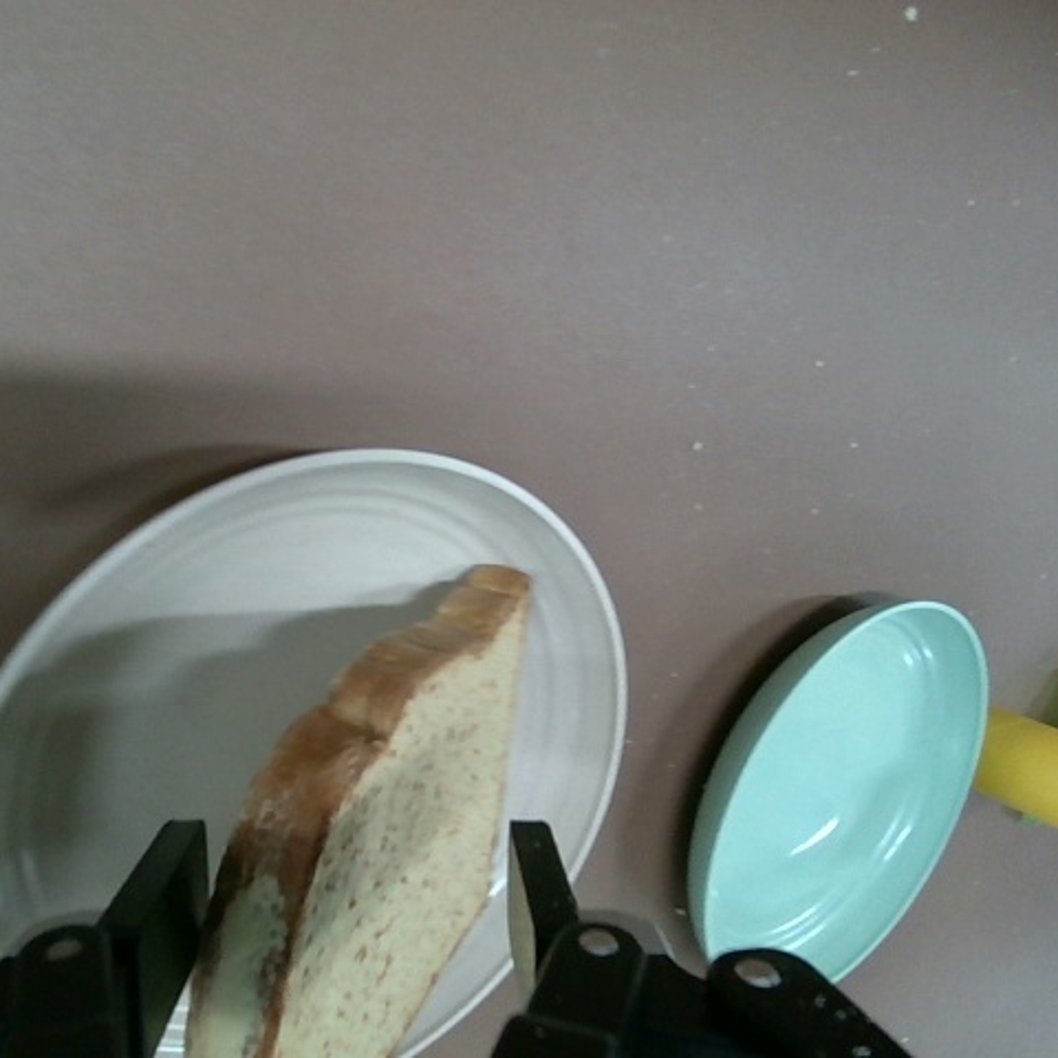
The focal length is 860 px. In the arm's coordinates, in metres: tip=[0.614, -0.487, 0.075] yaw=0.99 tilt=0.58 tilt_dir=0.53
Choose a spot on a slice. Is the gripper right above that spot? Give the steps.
Slice: at (351, 887)
Going straight down, the gripper lands at: (357, 861)
Error right in the image ≈ -0.003 m
Error up in the image ≈ -0.002 m
Image right, in the arm's axes = (cos(yaw), sin(yaw)) = (cos(0.99), sin(0.99)) = (0.549, 0.836)
Image up, in the arm's axes = (-sin(yaw), cos(yaw)) = (-0.836, 0.549)
Move = error right × image right + error up × image up = -0.003 × (0.549, 0.836) + (-0.002) × (-0.836, 0.549) = (0.000, -0.004) m
New position = tip + move = (0.614, -0.487) + (0.000, -0.004) = (0.614, -0.491) m
Length of the move = √(0.000² + (-0.004)²) = 0.004 m
Lined up (within 0.02 m)? 0.004 < 0.02, so yes
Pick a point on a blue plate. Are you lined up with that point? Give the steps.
Blue plate: at (840, 776)
Going straight down, the gripper lands at: (357, 861)
Error right in the image ≈ 0.298 m
Error up in the image ≈ -0.137 m (measured in the arm's xy plane; from this camera angle, the point appears above the landing spot)
Image right, in the arm's axes = (cos(yaw), sin(yaw)) = (cos(0.99), sin(0.99)) = (0.549, 0.836)
Image up, in the arm's axes = (-sin(yaw), cos(yaw)) = (-0.836, 0.549)
Move = error right × image right + error up × image up = 0.298 × (0.549, 0.836) + (-0.137) × (-0.836, 0.549) = (0.278, 0.174) m
New position = tip + move = (0.614, -0.487) + (0.278, 0.174) = (0.892, -0.313) m
Length of the move = √(0.278² + 0.174²) = 0.328 m
Lined up (within 0.02 m)? 0.328 ≥ 0.02, so no
